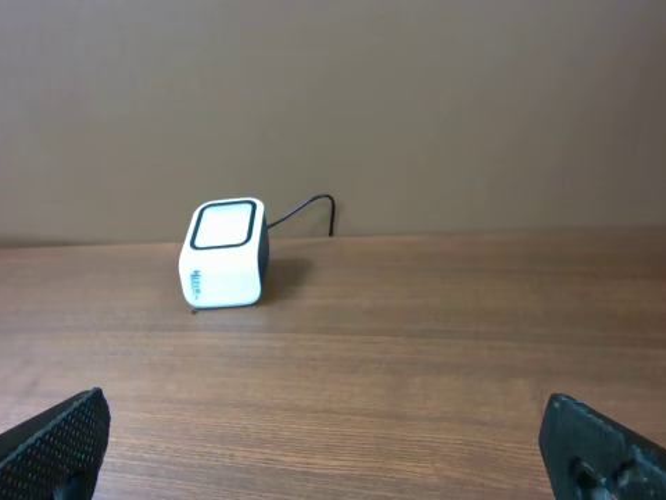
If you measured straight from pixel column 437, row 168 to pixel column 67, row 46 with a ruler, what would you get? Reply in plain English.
~20.2 inches

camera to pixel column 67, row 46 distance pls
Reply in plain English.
Approximately 22.9 inches.

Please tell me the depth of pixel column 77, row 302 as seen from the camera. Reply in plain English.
It's 21.8 inches away.

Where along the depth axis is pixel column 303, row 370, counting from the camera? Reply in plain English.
I'd say 15.5 inches.

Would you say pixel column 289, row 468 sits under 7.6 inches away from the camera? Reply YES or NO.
NO

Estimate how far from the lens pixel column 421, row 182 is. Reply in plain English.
Depth: 23.2 inches.

